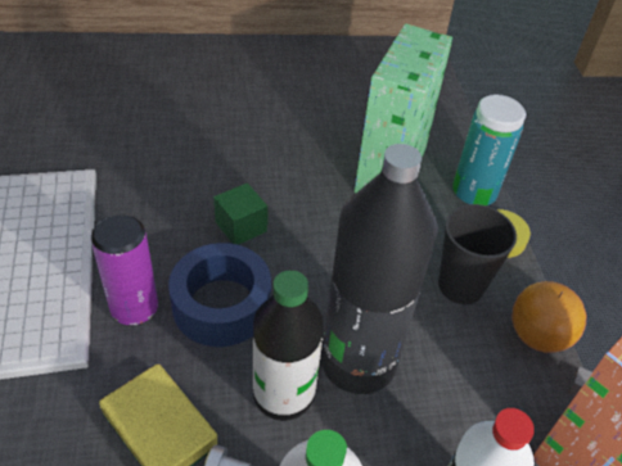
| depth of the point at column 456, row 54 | 271cm |
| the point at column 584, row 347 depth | 178cm |
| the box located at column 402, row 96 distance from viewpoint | 80cm |
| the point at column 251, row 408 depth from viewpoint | 72cm |
